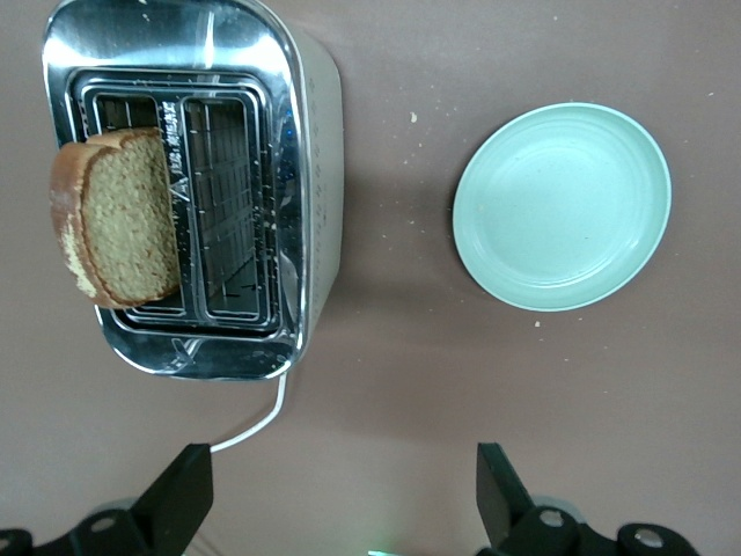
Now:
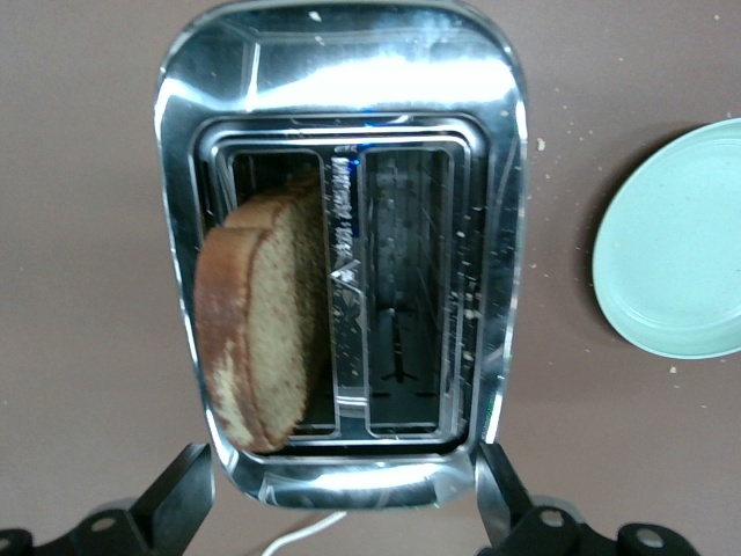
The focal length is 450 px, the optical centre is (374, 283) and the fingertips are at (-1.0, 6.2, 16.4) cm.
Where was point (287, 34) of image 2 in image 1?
[124, 11]
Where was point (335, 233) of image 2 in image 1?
[169, 157]
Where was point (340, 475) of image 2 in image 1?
[189, 347]
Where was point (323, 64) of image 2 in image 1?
[150, 34]
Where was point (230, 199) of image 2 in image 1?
[97, 129]
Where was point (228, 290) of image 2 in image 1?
[70, 179]
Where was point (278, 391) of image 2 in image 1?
[124, 265]
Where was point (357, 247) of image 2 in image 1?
[185, 168]
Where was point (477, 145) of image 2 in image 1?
[264, 98]
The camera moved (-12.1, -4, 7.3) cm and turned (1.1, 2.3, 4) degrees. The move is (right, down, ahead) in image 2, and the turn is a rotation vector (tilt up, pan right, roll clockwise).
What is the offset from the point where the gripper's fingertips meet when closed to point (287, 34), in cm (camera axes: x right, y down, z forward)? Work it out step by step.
Same point in image 1: (124, 11)
Lens distortion: small
Corrected for the turn = (124, 11) rotated by (-1.1, -2.3, -4) degrees = (84, 35)
Disparity in x = 84 − 287 = -203 px
Pixels from centre = 84 − 374 = -290 px
Depth = (focal length × move right − pixels from centre × move ahead) ÷ disparity = (450 × (-12.1) − (-290) × 7.3) ÷ (-203) = (-5445 − (-2117)) ÷ (-203) = -3328 ÷ (-203) = 16.4 cm
Right of the camera = (x − centre x) × depth ÷ focal length = (287 − 374) × 16.4 ÷ 450 = -3.2 cm
Down from the camera = (y − centre y) × depth ÷ focal length = (34 − 283) × 16.4 ÷ 450 = -9.1 cm
Offset = (right, down, depth) − fingertips = (-3.2, -9.1, 16.4) − (-1.0, 6.2, 16.4) = (-2.2, -15.3, 0.0) cm
Between the fingers? no
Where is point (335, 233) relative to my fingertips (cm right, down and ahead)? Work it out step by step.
Same point in image 1: (169, 157)
Lens distortion: small
Corrected for the turn = (169, 157) rotated by (-1.1, -2.3, -4) degrees = (140, 179)
Disparity in x = 140 − 335 = -195 px
Pixels from centre = 140 − 374 = -234 px
Depth = (focal length × move right − pixels from centre × move ahead) ÷ disparity = (450 × (-12.1) − (-234) × 7.3) ÷ (-195) = (-5445 − (-1708.2)) ÷ (-195) = -3736.8 ÷ (-195) = 19.2 cm
Right of the camera = (x − centre x) × depth ÷ focal length = (335 − 374) × 19.2 ÷ 450 = -1.7 cm
Down from the camera = (y − centre y) × depth ÷ focal length = (233 − 283) × 19.2 ÷ 450 = -2.1 cm
Offset = (right, down, depth) − fingertips = (-1.7, -2.1, 19.2) − (-1.0, 6.2, 16.4) = (-0.7, -8.3, 2.8) cm
Between the fingers? no
